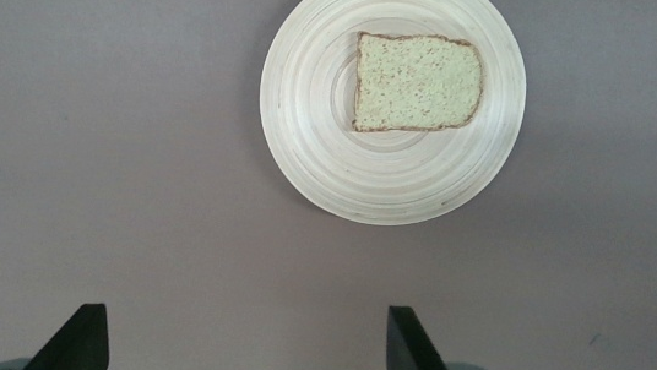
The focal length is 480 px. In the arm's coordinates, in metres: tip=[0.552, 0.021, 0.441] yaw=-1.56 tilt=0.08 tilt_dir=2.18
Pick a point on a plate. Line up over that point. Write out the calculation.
Plate: at (386, 177)
Spot straight below the gripper: (291, 160)
Error right in the image: about 0.116 m
Error up in the image: about -0.023 m
Image right, in the arm's axes = (cos(yaw), sin(yaw)) = (cos(-1.56), sin(-1.56)) = (0.011, -1.000)
Image up, in the arm's axes = (-sin(yaw), cos(yaw)) = (1.000, 0.011)
Move = error right * image right + error up * image up = 0.116 * (0.011, -1.000) + (-0.023) * (1.000, 0.011) = (-0.022, -0.116) m
Goal = tip + move = (0.552, 0.021) + (-0.022, -0.116) = (0.530, -0.095) m
Distance to move = sqrt((-0.022)^2 + (-0.116)^2) = 0.118 m
Already lined up (within 0.02 m)? 0.118 >= 0.02, so no
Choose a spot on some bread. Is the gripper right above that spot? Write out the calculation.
Bread: at (418, 81)
Spot straight below the gripper: (291, 160)
Error right in the image: about 0.149 m
Error up in the image: about 0.091 m
Image right, in the arm's axes = (cos(yaw), sin(yaw)) = (cos(-1.56), sin(-1.56)) = (0.011, -1.000)
Image up, in the arm's axes = (-sin(yaw), cos(yaw)) = (1.000, 0.011)
Move = error right * image right + error up * image up = 0.149 * (0.011, -1.000) + 0.091 * (1.000, 0.011) = (0.093, -0.148) m
Goal = tip + move = (0.552, 0.021) + (0.093, -0.148) = (0.645, -0.127) m
Distance to move = sqrt(0.093^2 + (-0.148)^2) = 0.175 m
Lined up (within 0.02 m)? 0.175 >= 0.02, so no
